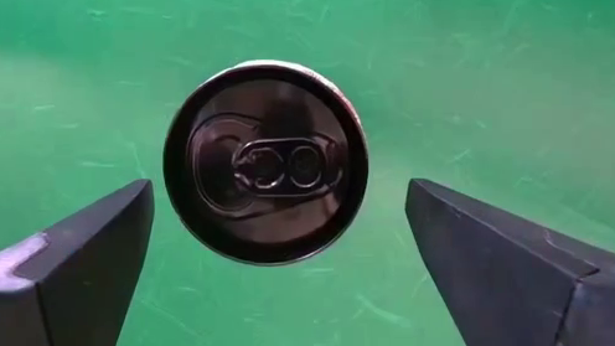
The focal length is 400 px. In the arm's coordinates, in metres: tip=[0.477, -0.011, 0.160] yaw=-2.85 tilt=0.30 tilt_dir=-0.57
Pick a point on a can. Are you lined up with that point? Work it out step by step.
Can: at (267, 146)
Spot straight below the gripper: (291, 203)
Error right in the picture ≈ -0.007 m
Error up in the picture ≈ 0.016 m
Picture right, in the arm's axes = (cos(yaw), sin(yaw)) = (cos(-2.85), sin(-2.85)) = (-0.958, -0.287)
Picture up, in the arm's axes = (-sin(yaw), cos(yaw)) = (0.287, -0.958)
Move = error right × picture right + error up × picture up = -0.007 × (-0.958, -0.287) + 0.016 × (0.287, -0.958) = (0.011, -0.013) m
New position = tip + move = (0.477, -0.011) + (0.011, -0.013) = (0.488, -0.024) m
Distance to move = √(0.011² + (-0.013)²) = 0.017 m
Lined up (within 0.02 m)? 0.017 < 0.02, so yes
